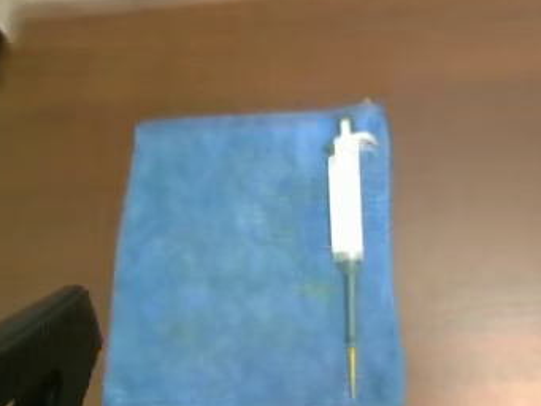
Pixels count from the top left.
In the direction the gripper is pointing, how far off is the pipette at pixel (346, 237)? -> 0.329 meters
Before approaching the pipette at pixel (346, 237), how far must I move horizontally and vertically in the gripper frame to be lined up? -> 0.007 meters to the left and 0.246 meters down
